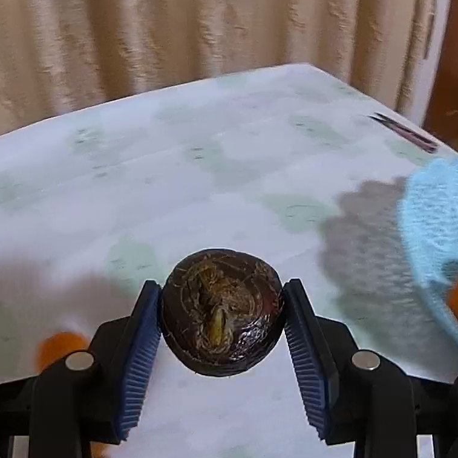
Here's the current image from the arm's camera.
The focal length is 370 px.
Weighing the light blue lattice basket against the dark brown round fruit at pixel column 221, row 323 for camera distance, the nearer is the dark brown round fruit.
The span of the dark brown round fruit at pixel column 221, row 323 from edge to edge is 35 millimetres.
